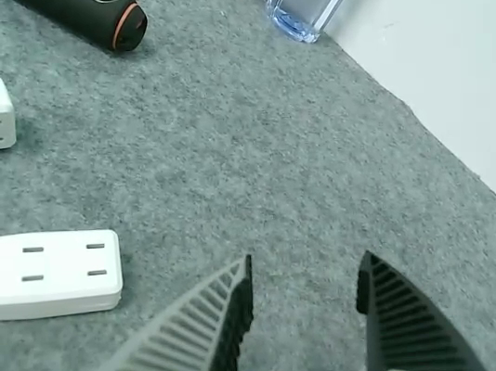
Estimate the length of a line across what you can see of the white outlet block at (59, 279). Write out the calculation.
Physical size ≈ 3.3 cm
Endpoints: (57, 231), (62, 314)
Size in the image = √((62 - 57)² + (314 - 231)²) = 83 px
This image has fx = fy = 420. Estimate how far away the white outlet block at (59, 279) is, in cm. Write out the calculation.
Depth = focal length · physical size / size in the image = 420 · 3.3 / 83 = 16.7 cm
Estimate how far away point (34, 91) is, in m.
0.23
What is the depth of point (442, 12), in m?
0.40
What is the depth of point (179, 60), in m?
0.31
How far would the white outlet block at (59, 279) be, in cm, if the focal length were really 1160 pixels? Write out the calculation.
Depth = focal length · physical size / size in the image = 1160 · 3.3 / 83 = 46.1 cm
